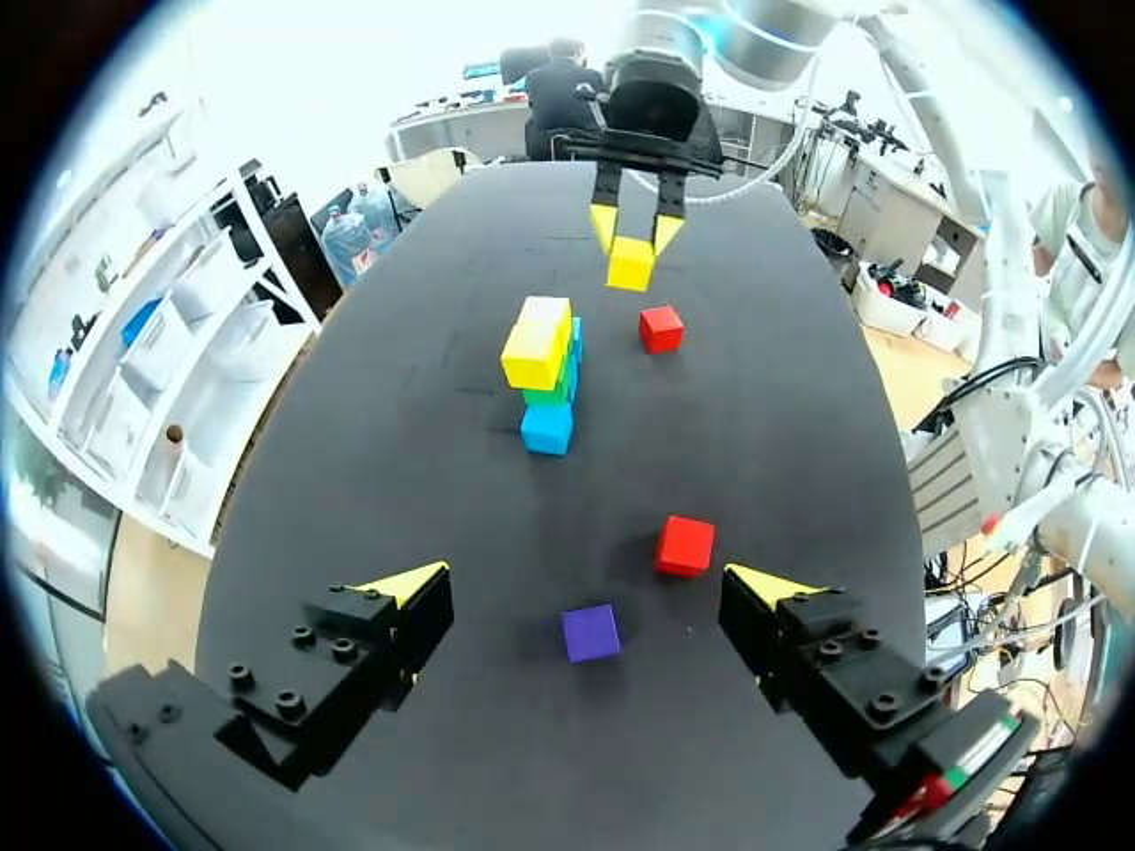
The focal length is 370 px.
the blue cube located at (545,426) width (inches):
1.4
